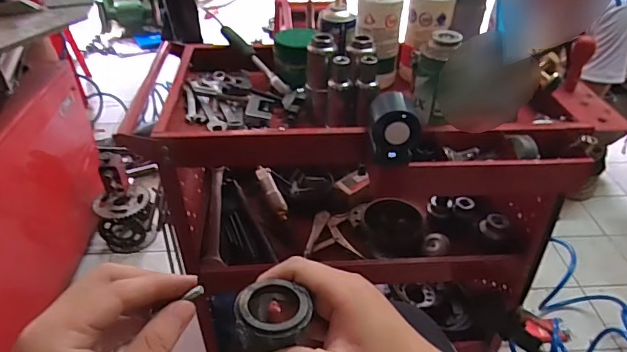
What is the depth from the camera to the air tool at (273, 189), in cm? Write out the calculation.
Edges: (260, 166), (285, 220)
Actual span across the line of sight: about 13.8 cm
Span in pixels = sqrt((285 - 260)^2 + (220 - 166)^2) = 60 px
Focal length: about 460 px
Depth = focal length * actual span / span in pixels = 460 * 13.8 / 60 = 105.8 cm
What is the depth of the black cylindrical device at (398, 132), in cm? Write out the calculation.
Edges: (395, 90), (395, 164)
Actual span across the line of sight: about 9.7 cm
Span in pixels = 164 - 90 = 74 px
Depth = focal length * actual span / span in pixels = 460 * 9.7 / 74 = 60.3 cm
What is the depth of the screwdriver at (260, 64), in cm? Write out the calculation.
Edges: (221, 26), (288, 92)
Actual span across the line of sight: about 18.3 cm
Span in pixels = sqrt((288 - 221)^2 + (92 - 26)^2) = 94 px
Depth = focal length * actual span / span in pixels = 460 * 18.3 / 94 = 89.6 cm
